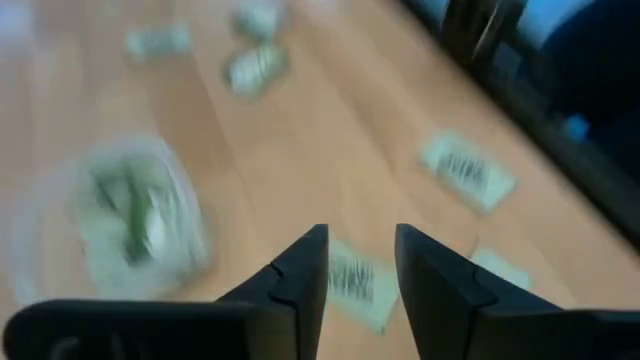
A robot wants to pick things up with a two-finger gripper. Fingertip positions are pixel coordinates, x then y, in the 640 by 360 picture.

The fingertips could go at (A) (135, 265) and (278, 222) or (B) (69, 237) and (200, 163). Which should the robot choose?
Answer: B

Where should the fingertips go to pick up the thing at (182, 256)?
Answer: [[81, 261], [221, 200]]

